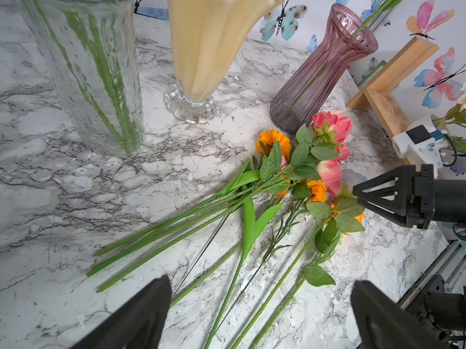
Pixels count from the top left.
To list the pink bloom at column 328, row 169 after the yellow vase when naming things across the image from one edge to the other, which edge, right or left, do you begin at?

left

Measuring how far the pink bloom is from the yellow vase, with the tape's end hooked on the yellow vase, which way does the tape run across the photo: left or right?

right

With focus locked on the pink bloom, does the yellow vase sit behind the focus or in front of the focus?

in front of the focus

